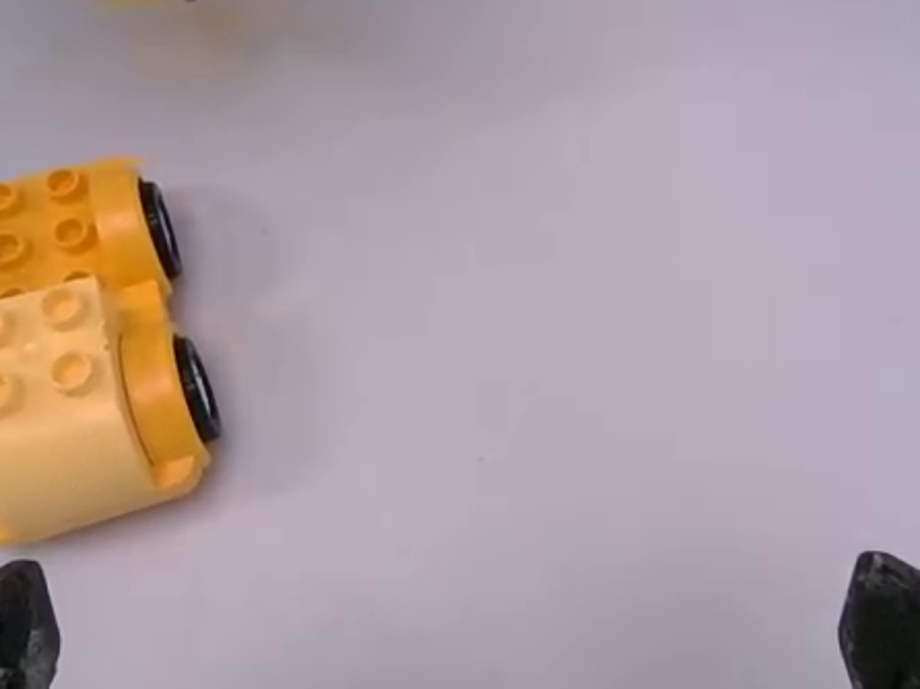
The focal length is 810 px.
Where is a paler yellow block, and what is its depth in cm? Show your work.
Location: (75, 419)
Endpoints: (32, 292), (92, 522)
Apparent size = sqrt((92 - 32)^2 + (522 - 292)^2) = 238 px
Actual size: about 5.3 cm
Depth = focal length * actual size / apparent size = 810 * 5.3 / 238 = 18.0 cm
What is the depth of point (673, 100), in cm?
26.4
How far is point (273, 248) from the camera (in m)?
0.232
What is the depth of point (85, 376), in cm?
17.0
